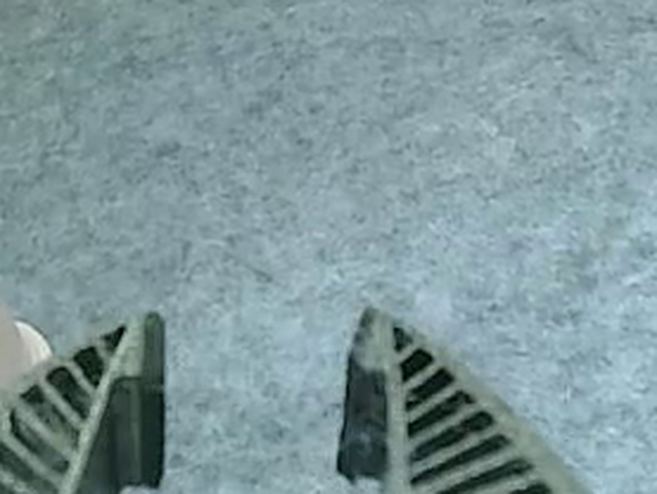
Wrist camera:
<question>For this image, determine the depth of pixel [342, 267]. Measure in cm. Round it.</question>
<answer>27 cm</answer>
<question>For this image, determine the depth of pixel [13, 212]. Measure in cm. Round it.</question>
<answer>30 cm</answer>
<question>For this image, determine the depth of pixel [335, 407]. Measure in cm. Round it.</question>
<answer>25 cm</answer>
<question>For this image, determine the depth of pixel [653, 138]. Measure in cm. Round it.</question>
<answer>28 cm</answer>
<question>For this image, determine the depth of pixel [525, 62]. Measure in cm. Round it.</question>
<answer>31 cm</answer>
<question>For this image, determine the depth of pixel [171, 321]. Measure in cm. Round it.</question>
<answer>27 cm</answer>
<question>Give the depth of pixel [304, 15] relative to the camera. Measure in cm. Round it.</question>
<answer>33 cm</answer>
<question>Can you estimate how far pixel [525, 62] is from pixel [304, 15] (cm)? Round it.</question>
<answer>7 cm</answer>
